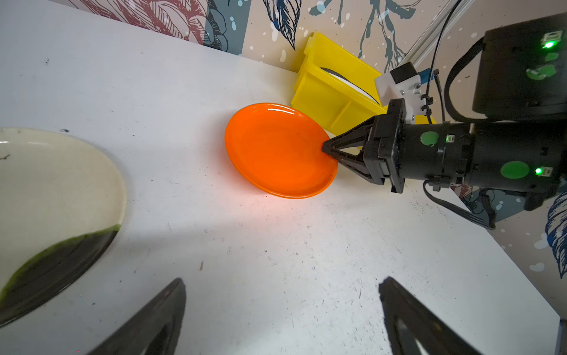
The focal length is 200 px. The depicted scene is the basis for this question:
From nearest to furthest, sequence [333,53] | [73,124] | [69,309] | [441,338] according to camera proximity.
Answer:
1. [441,338]
2. [69,309]
3. [73,124]
4. [333,53]

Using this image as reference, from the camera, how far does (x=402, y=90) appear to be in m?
0.252

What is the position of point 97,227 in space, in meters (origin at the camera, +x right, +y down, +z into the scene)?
(-0.155, 0.043, 0.167)

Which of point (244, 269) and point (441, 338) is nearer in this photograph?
point (441, 338)

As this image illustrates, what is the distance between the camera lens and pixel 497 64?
0.148 m

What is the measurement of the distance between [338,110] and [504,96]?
0.870 ft

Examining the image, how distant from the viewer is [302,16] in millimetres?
479

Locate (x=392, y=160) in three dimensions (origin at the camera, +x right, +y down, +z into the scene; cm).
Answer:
(10.6, -1.2, 19.2)

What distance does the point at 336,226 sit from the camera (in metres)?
0.291

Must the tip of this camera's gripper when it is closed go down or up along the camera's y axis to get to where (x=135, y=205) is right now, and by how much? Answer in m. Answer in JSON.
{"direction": "up", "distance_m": 0.021}

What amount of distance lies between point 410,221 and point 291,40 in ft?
1.580

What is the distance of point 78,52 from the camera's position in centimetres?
27.0

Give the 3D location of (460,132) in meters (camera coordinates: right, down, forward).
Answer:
(0.165, -0.035, 0.184)

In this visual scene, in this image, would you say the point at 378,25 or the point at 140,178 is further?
the point at 378,25

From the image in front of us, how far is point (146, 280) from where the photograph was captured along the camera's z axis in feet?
0.539

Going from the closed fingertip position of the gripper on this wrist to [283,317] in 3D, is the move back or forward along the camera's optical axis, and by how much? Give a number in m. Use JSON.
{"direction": "forward", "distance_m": 0.096}

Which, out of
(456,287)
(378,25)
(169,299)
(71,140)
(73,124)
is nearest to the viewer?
(169,299)

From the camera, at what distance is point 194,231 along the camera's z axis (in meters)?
0.202

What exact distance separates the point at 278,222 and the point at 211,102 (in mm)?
218

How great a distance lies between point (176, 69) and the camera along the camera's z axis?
13.40 inches

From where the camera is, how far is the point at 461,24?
58.0cm

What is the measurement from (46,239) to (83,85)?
0.186 meters

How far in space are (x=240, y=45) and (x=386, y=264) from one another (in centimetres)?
51.1

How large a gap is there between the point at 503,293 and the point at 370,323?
357 millimetres

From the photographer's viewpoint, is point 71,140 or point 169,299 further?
point 71,140

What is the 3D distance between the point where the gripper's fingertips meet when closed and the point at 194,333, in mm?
116

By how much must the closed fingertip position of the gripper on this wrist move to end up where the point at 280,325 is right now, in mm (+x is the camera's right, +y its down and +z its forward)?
(-2, 83, 91)
